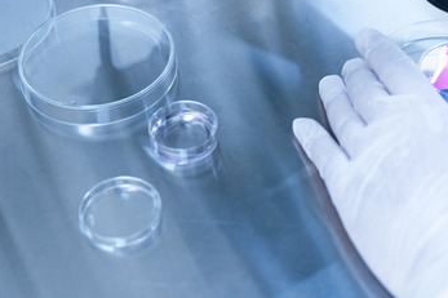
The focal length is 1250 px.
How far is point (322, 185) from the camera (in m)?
0.650
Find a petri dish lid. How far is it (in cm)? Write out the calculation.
Position in the image: (97, 69)
Endpoints: (20, 87), (174, 50)
Apparent size = sqrt((174 - 20)**2 + (87 - 50)**2) = 158 px
Actual size ~ 9.0 cm
Depth = focal length * actual size / apparent size = 1250 * 9.0 / 158 = 71.2 cm
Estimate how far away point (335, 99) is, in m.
0.675
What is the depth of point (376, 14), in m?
0.743
